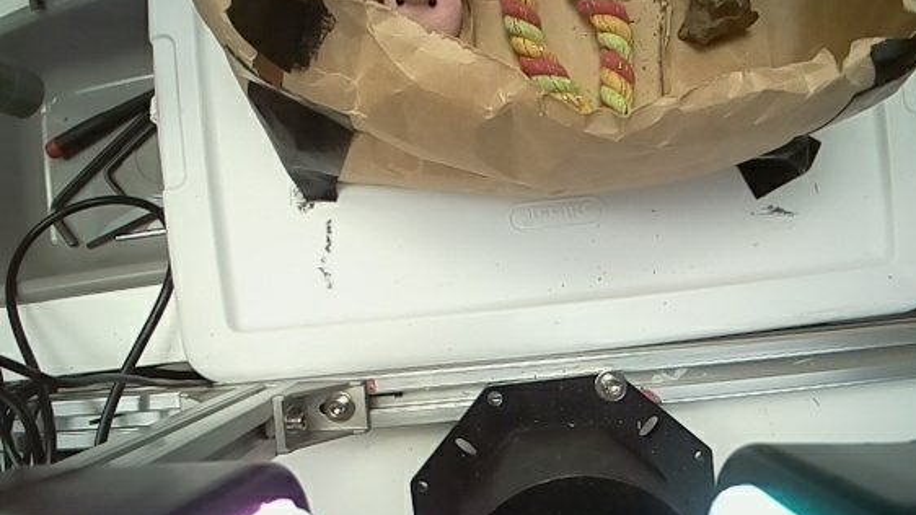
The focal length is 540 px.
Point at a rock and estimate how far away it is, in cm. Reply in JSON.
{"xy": [717, 4], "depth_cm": 25.3}
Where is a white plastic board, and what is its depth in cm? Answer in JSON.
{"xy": [569, 268], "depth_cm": 28.5}
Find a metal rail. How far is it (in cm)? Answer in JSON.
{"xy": [815, 356], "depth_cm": 28.8}
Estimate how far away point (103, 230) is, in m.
0.322
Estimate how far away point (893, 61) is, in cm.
16.0
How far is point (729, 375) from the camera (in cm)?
28.6
